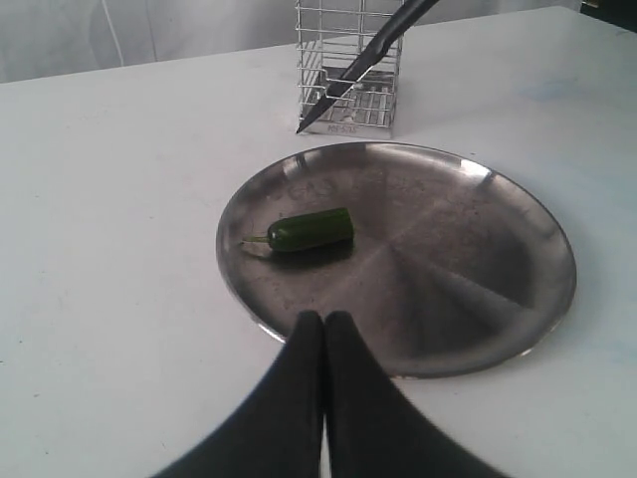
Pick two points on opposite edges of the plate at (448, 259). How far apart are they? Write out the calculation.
Actual size ≈ 25.1 cm
Edges: (229, 202), (567, 311)
Size in the image = √((567 - 229)² + (311 - 202)²) = 355 px
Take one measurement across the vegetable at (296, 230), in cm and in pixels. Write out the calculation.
Actual size ≈ 2.7 cm
Edges: (294, 216), (301, 251)
Size in the image = √((301 - 294)² + (251 - 216)²) = 36 px
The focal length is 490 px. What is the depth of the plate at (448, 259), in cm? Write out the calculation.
Distance = focal length × actual size / size in the image = 490 × 25.1 / 355 = 34.6 cm
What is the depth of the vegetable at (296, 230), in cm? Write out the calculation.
Distance = focal length × actual size / size in the image = 490 × 2.7 / 36 = 36.8 cm
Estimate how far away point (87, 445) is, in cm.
25.0
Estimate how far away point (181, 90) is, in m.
0.63
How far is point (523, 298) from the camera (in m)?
0.33
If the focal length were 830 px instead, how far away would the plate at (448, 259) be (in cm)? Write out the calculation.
Distance = focal length × actual size / size in the image = 830 × 25.1 / 355 = 58.7 cm
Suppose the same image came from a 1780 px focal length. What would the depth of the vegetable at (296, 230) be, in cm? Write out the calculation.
Distance = focal length × actual size / size in the image = 1780 × 2.7 / 36 = 133.5 cm
